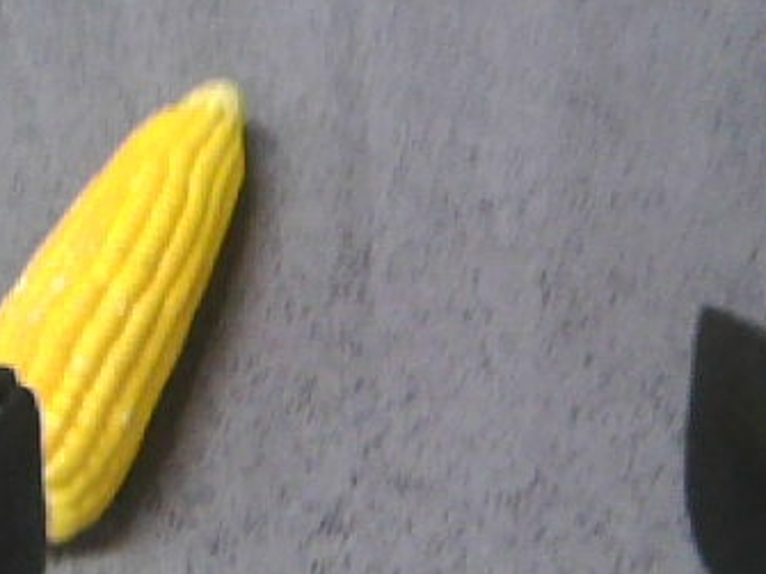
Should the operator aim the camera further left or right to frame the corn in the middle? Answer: left
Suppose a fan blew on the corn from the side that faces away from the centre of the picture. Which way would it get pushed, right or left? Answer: right
